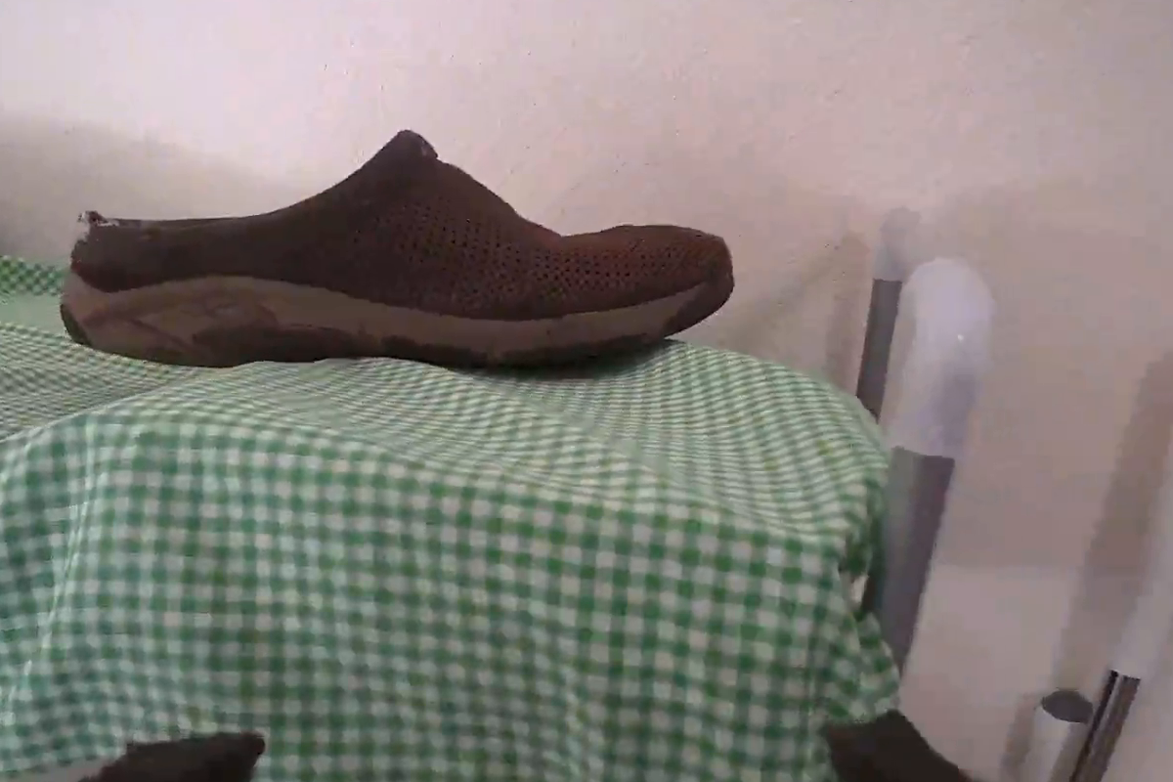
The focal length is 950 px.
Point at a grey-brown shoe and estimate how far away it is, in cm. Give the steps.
Pixel: (408, 258)
Opposite edges: (76, 247), (727, 249)
Span in the image = √((727 − 76)² + (249 − 247)²) = 651 px
True span ≈ 24.5 cm
Depth = focal length × true span / span in the image = 950 × 24.5 / 651 = 35.8 cm
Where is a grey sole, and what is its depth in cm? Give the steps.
Pixel: (216, 319)
Opposite edges: (64, 321), (697, 321)
Span in the image = 697 − 64 = 633 px
True span ≈ 23.6 cm
Depth = focal length × true span / span in the image = 950 × 23.6 / 633 = 35.4 cm
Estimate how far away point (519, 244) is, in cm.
35.2
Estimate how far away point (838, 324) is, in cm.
47.4
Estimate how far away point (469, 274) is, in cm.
34.1
